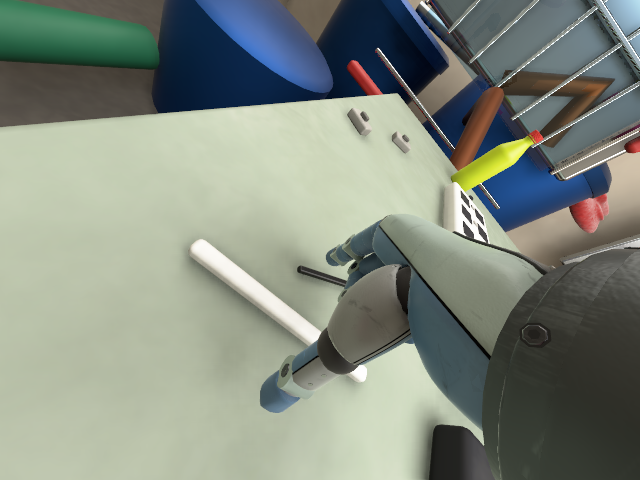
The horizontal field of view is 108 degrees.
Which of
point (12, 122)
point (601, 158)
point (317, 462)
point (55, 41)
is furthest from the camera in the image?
point (601, 158)

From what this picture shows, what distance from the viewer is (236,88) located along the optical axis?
2.864 ft

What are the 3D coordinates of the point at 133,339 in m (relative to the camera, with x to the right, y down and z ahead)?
(-0.093, 0.050, 0.116)

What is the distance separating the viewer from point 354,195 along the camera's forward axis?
1.037 feet

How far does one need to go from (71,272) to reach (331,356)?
0.131m

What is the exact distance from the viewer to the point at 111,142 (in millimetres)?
152

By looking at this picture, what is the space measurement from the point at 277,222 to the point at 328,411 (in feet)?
0.491

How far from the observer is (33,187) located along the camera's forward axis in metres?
0.119

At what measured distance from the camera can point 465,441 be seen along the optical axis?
18.4 cm

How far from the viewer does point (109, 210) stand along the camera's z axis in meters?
0.134

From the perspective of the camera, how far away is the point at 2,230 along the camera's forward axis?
10.5 cm

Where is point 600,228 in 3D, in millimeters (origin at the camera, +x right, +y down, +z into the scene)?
(2367, -97, 1952)

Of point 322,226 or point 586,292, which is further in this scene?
point 322,226

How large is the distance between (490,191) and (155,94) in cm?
166.3

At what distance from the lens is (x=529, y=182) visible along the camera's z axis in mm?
1090

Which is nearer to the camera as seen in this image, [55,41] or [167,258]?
[167,258]

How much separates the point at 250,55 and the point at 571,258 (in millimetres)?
2588

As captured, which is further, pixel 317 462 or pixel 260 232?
pixel 260 232

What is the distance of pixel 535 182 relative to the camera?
3.551ft

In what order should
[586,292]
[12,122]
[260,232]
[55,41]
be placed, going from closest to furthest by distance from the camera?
[586,292] < [260,232] < [55,41] < [12,122]

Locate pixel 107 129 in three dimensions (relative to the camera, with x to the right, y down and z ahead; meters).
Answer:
(-0.142, -0.074, 0.154)

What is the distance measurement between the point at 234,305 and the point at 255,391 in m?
0.053

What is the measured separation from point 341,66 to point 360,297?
5.580 feet
